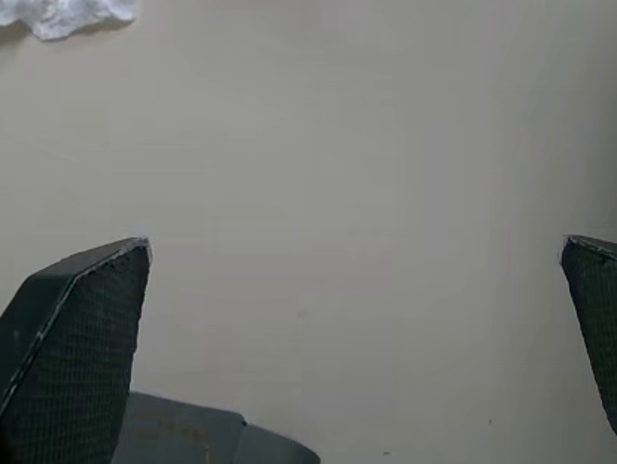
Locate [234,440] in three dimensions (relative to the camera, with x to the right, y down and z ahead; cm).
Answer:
(-1.8, 5.1, 14.5)

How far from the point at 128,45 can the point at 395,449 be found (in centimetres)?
19.4

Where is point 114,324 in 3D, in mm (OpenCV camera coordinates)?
(-28, 13, 85)

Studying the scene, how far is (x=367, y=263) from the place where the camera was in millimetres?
188

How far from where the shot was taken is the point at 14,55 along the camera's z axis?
24.5cm

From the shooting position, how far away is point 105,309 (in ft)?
0.270

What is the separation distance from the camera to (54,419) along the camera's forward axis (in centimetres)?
6.6

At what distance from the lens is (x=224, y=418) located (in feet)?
0.491

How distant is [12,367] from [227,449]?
9.1 cm

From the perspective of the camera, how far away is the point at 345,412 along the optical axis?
0.530 ft

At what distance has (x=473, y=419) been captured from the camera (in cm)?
16.0

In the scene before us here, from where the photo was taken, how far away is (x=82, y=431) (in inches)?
2.86

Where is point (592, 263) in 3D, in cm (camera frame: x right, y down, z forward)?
(4.5, 0.5, 9.3)

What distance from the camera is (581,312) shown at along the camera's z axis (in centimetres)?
9.7
